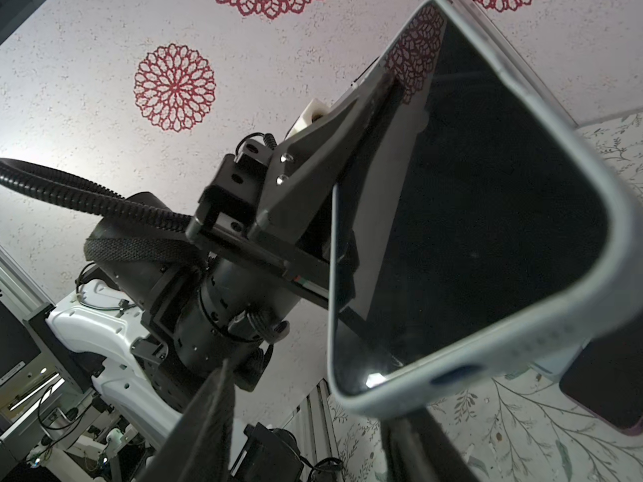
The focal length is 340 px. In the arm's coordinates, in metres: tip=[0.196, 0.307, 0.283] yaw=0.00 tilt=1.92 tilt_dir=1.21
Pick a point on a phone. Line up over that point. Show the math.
Phone: at (625, 366)
Spot straight below the gripper: below the picture
Gap right in the picture ≈ 0.145 m
Gap up in the picture ≈ 0.201 m
Picture right, in the arm's axes = (cos(yaw), sin(yaw)) = (cos(0.00), sin(0.00)) = (1.000, 0.000)
Picture up, in the arm's axes = (-sin(yaw), cos(yaw)) = (0.000, 1.000)
Move = gap right * picture right + gap up * picture up = 0.145 * (1.000, 0.000) + 0.201 * (0.000, 1.000) = (0.145, 0.201) m
Goal = tip + move = (0.196, 0.307) + (0.145, 0.201) = (0.341, 0.508) m
Length of the move = sqrt(0.145^2 + 0.201^2) = 0.248 m
Lined up already (within 0.02 m)? 0.248 >= 0.02, so no
